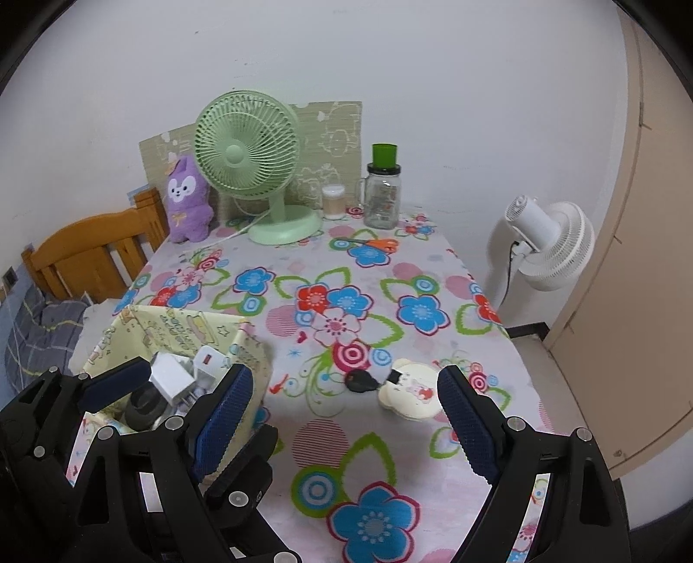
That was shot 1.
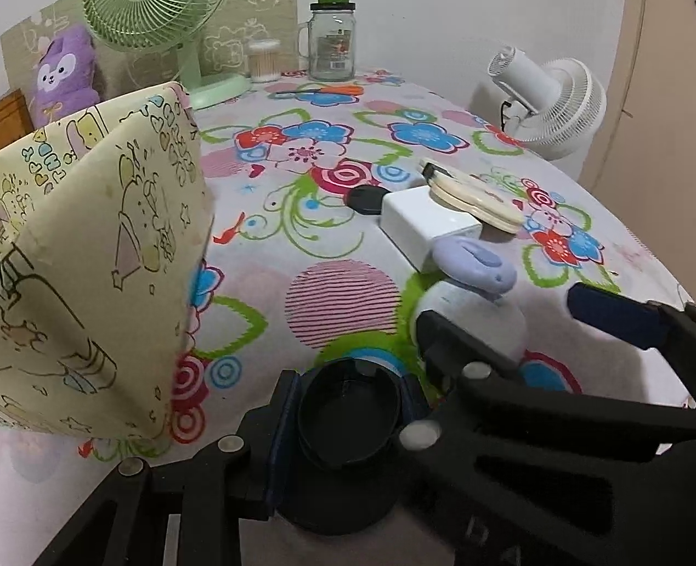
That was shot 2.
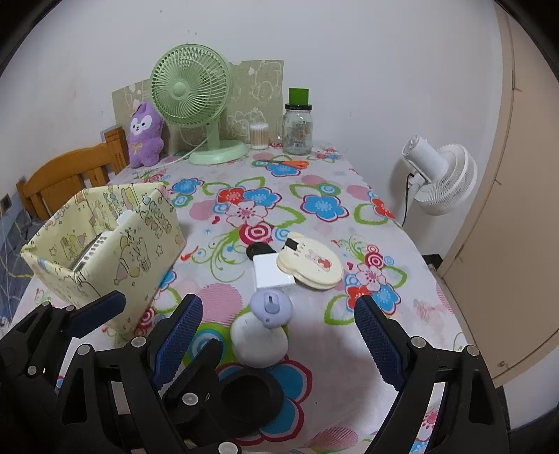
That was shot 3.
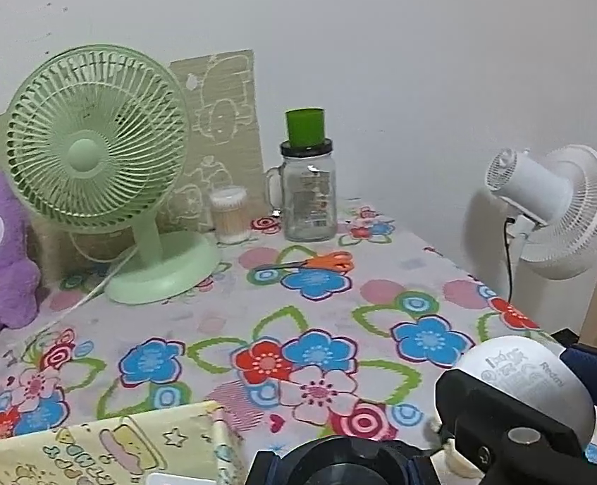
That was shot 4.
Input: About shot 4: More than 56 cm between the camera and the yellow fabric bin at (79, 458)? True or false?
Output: false
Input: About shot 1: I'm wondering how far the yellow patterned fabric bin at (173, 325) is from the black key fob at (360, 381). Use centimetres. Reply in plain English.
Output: Roughly 23.4 cm.
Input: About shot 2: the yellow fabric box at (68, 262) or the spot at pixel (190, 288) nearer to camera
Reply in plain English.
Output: The yellow fabric box at (68, 262) is closest.
